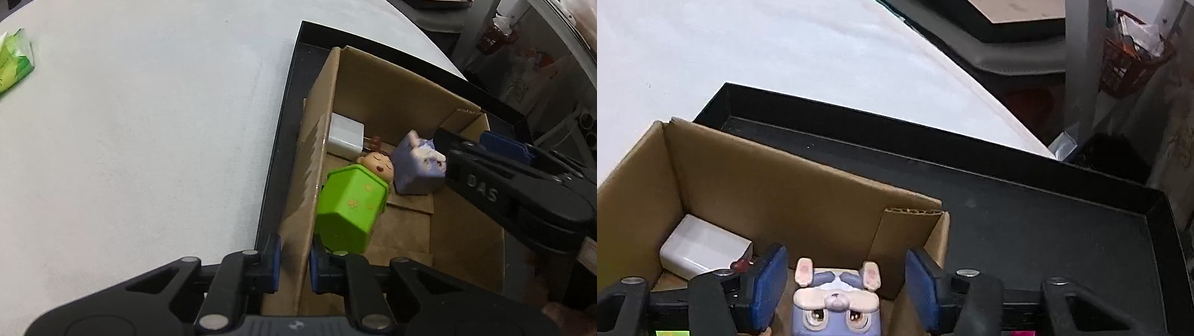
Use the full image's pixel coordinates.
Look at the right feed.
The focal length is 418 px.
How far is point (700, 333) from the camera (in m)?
0.068
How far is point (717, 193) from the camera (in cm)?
22.4
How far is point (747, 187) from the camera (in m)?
0.214
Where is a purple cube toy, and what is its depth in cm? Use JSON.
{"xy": [836, 322], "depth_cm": 18.8}
